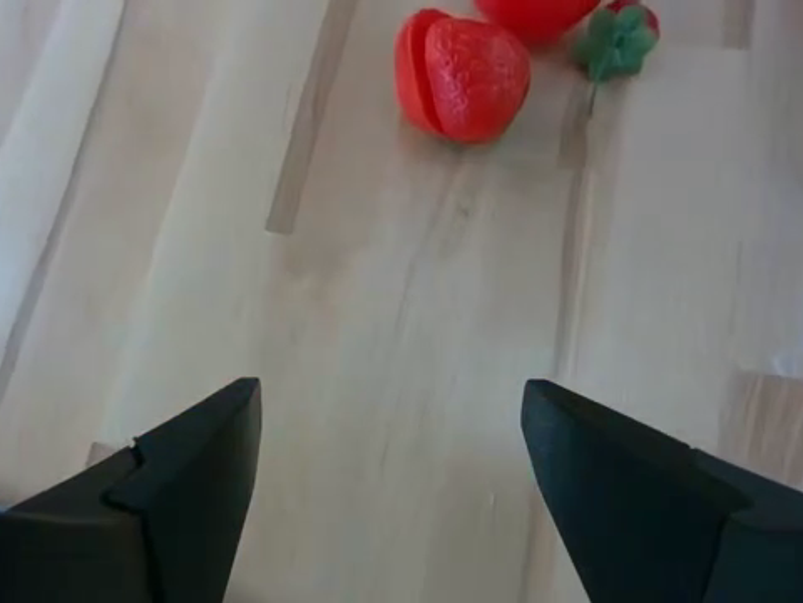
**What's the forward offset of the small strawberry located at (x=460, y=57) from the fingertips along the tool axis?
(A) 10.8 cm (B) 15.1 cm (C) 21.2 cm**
(A) 10.8 cm

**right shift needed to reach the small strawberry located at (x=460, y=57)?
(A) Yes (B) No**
(A) Yes

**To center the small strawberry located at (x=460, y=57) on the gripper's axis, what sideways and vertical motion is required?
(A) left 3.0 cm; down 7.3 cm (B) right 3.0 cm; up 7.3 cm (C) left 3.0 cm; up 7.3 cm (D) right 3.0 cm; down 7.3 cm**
(B) right 3.0 cm; up 7.3 cm

